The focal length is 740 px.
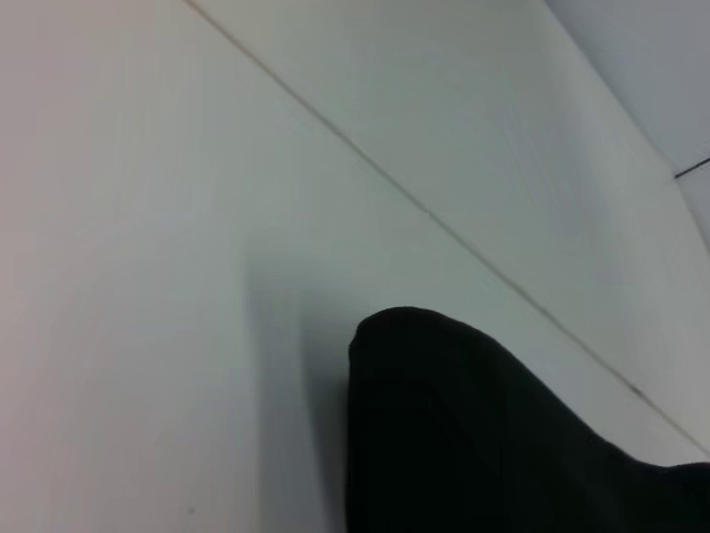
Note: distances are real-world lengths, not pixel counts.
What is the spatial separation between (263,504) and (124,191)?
88mm

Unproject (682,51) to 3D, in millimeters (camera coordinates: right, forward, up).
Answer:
(400, 925, 263)

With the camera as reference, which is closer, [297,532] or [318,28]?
[297,532]

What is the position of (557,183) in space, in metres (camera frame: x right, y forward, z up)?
(0.149, 0.553, 0.061)

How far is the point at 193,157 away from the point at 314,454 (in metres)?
0.10

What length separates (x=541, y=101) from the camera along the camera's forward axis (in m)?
0.64

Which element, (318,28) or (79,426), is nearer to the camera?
(79,426)

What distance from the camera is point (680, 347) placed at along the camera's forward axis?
1.998 feet

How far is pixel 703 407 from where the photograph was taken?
578 millimetres

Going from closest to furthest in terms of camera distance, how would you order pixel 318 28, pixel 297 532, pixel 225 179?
pixel 297 532 → pixel 225 179 → pixel 318 28

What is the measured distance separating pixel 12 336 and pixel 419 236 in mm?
203

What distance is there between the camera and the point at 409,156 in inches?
14.15

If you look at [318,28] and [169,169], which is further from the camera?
[318,28]

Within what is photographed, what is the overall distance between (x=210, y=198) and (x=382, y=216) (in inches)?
3.97

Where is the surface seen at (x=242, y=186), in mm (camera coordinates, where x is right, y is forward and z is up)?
(-36, 238, 26)

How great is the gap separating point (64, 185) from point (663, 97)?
0.94 meters

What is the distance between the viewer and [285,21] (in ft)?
1.05

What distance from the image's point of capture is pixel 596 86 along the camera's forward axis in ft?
2.93

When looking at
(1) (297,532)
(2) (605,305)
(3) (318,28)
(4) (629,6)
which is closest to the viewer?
(1) (297,532)

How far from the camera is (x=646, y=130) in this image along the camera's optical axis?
100.6cm

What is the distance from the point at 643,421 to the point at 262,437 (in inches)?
12.98

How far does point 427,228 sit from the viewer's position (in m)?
0.34

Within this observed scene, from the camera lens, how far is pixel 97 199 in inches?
7.32
